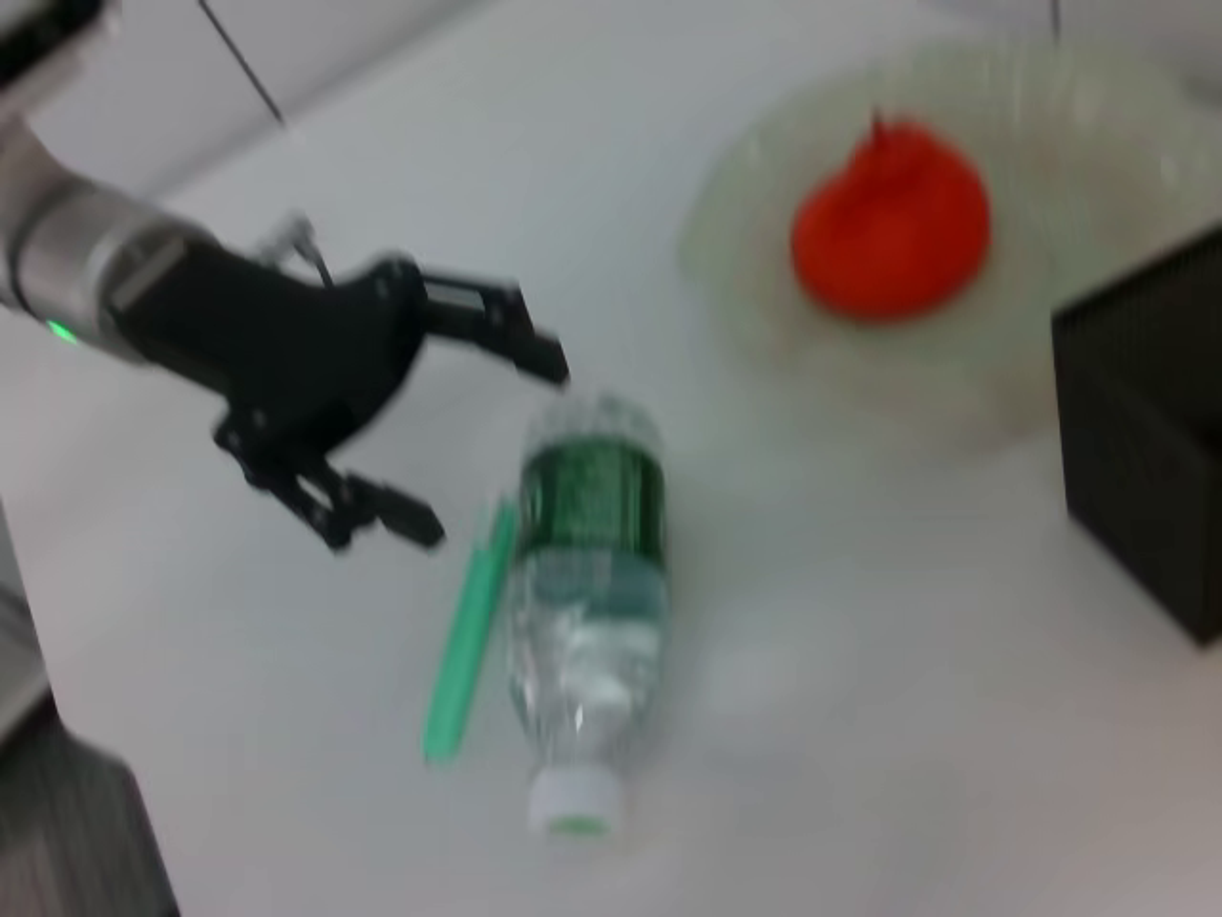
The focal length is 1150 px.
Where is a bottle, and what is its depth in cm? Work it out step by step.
Pixel: (587, 602)
Endpoints: (508, 614), (667, 614)
Size in pixels = 667 - 508 = 159 px
Actual size ≈ 5.8 cm
Distance from the camera = focal length × actual size / size in pixels = 1150 × 5.8 / 159 = 41.9 cm
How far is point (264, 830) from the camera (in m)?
0.460
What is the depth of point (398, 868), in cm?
42.9
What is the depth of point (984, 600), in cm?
41.6
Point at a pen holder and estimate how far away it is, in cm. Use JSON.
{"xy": [1138, 344], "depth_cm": 34.7}
